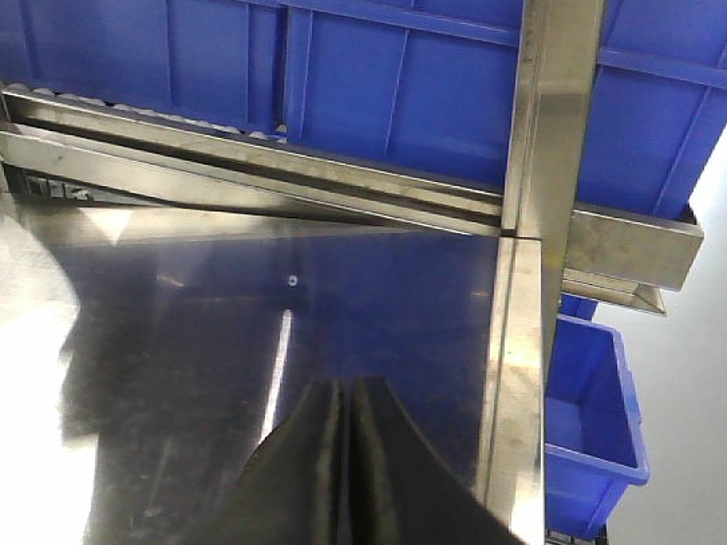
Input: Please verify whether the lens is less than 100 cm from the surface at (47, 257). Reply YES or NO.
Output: YES.
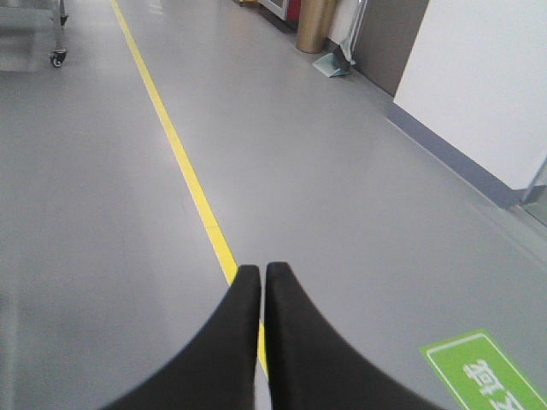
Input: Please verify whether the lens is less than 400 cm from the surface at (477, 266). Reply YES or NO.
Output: YES.
